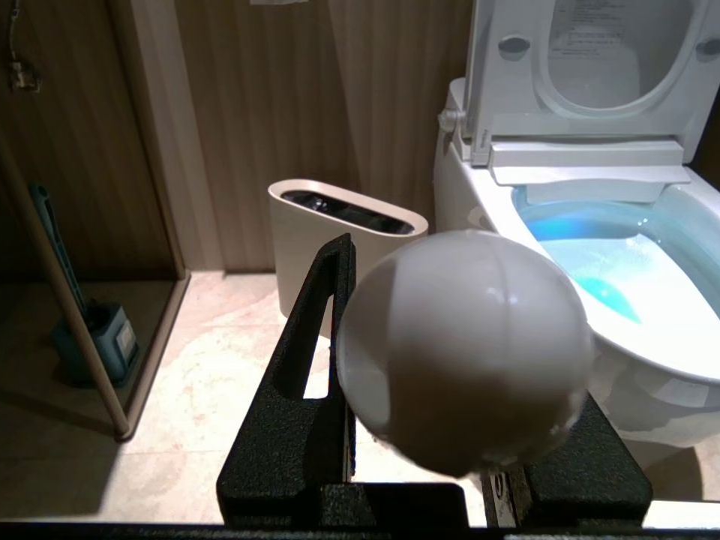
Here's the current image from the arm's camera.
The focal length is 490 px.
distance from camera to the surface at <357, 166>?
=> 1067 millimetres.
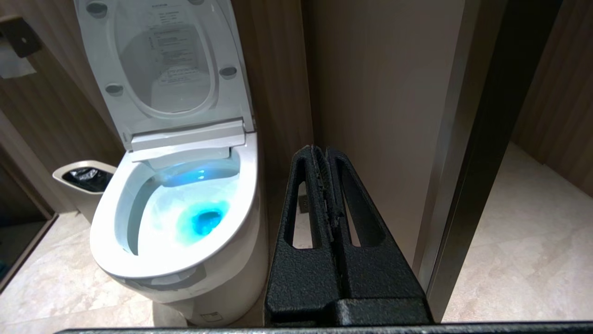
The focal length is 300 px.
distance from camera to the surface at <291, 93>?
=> 1110 millimetres.
